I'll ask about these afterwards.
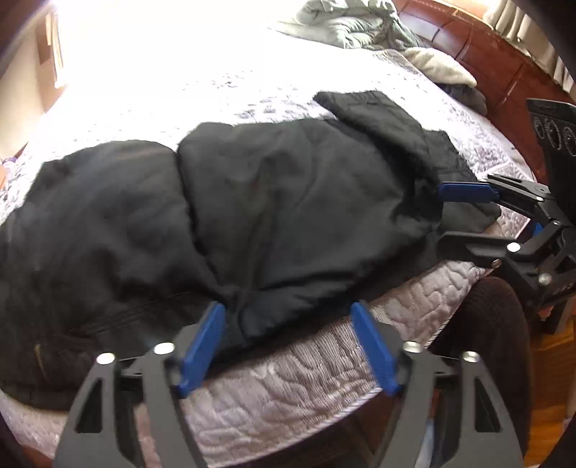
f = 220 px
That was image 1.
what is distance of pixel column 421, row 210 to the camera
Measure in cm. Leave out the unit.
17.3
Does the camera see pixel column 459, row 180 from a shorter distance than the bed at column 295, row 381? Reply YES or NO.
NO
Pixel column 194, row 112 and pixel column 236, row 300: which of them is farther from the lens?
pixel column 194, row 112
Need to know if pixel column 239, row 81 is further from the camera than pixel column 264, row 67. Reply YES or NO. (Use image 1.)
NO
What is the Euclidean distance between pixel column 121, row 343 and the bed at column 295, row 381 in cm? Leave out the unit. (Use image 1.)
11.8
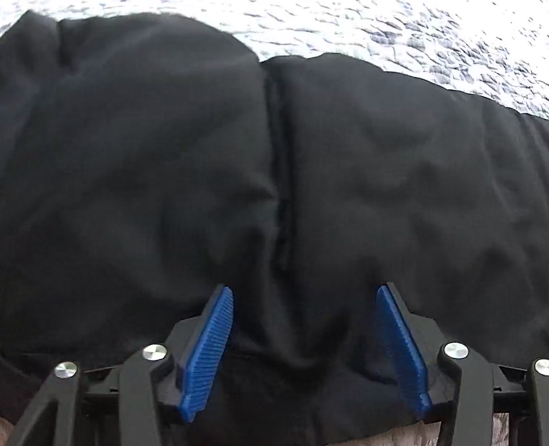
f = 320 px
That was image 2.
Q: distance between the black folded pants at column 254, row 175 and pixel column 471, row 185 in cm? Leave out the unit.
12.8
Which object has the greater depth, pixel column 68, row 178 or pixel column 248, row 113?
pixel column 248, row 113
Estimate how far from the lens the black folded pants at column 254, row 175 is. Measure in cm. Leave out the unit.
14.0
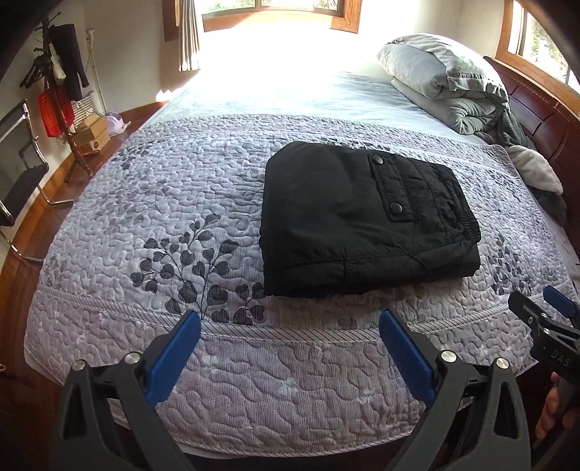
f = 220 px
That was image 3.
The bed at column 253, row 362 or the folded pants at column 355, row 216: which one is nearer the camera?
bed
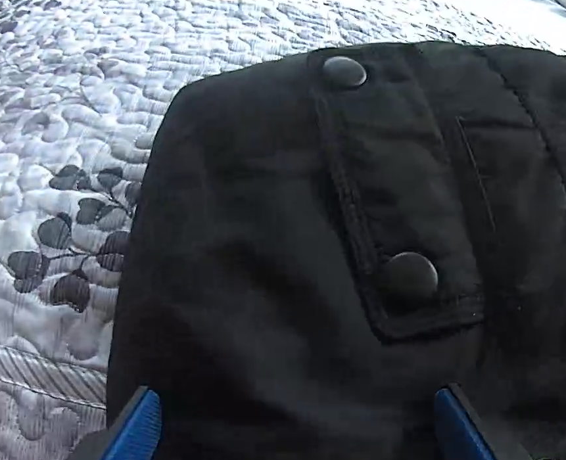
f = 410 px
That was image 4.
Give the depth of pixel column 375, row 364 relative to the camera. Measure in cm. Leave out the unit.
11.1
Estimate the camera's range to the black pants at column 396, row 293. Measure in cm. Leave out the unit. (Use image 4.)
11.7
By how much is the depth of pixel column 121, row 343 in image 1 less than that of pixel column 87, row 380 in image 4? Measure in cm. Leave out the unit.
5.0
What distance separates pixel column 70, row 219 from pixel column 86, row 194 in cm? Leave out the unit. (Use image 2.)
1.3
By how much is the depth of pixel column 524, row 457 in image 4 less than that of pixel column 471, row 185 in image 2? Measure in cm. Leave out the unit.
9.6
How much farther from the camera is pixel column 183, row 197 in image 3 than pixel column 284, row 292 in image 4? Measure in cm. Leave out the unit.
23.2
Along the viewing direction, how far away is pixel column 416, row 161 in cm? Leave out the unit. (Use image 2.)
16.1
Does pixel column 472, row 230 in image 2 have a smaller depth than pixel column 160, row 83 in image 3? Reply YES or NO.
YES
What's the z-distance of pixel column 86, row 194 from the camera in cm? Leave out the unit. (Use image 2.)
12.0
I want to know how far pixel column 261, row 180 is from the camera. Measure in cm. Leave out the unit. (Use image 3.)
38.8
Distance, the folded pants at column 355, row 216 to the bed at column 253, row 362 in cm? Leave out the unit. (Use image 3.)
20.5
